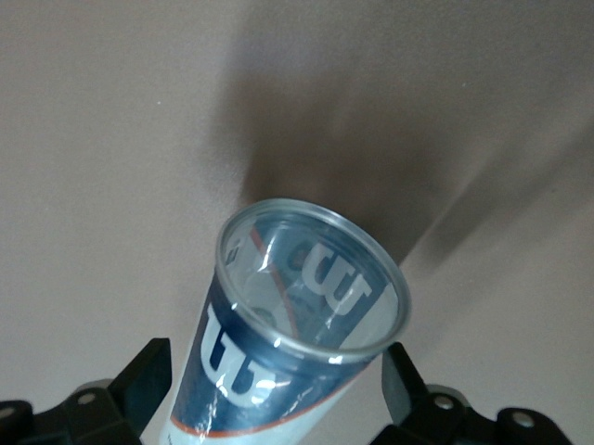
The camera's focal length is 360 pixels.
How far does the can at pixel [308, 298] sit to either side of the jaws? Looks like 0.6 inches to the right.
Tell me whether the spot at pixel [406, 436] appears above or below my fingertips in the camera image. The spot at pixel [406, 436] appears below the fingertips in the camera image.
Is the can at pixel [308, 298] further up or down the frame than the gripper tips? In the frame, the can at pixel [308, 298] appears further up.
